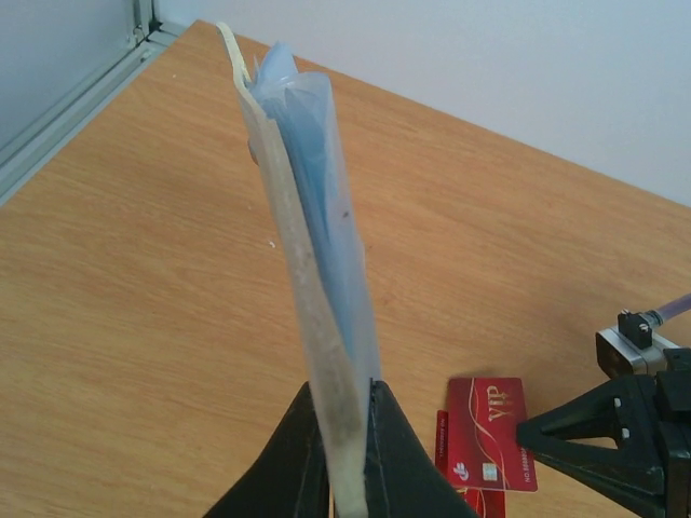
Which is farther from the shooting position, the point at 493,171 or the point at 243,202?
the point at 493,171

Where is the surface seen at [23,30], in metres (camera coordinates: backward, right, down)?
(-0.373, -0.284, -0.200)

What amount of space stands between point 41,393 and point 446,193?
1.313 feet

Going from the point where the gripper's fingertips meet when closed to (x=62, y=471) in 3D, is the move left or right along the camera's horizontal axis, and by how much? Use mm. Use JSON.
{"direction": "left", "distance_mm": 158}

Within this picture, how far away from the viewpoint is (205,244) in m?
0.349

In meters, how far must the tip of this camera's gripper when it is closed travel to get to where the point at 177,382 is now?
0.221

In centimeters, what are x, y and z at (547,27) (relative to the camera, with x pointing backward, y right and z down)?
(-47.0, 23.1, -25.6)

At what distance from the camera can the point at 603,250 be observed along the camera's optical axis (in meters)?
0.488

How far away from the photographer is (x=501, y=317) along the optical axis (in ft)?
1.274

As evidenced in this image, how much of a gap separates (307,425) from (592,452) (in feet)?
0.796

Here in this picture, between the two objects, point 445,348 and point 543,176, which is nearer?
point 445,348

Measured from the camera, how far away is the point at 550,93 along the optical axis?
52.4 centimetres

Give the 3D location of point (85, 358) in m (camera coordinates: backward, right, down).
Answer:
(-0.273, -0.167, 0.067)

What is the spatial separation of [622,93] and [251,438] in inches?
22.03

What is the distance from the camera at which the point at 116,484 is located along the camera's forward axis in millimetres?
239

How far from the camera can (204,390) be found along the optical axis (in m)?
0.282

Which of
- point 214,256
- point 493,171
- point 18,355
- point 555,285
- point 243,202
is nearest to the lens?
point 18,355

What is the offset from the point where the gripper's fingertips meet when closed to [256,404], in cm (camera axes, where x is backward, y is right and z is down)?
(-19.0, -5.9, 6.7)

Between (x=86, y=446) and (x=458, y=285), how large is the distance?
1.022ft

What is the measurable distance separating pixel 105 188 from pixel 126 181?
0.018 metres

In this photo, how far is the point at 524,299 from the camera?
410mm

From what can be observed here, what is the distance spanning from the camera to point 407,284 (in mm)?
382

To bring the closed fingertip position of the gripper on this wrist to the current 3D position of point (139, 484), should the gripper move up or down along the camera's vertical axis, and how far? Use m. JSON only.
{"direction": "down", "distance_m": 0.098}

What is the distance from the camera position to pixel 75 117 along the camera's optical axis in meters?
0.411

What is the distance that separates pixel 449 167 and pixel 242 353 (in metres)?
0.331

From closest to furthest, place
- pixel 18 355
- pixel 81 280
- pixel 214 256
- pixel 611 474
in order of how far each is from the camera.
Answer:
pixel 611 474, pixel 18 355, pixel 81 280, pixel 214 256

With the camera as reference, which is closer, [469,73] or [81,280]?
[81,280]
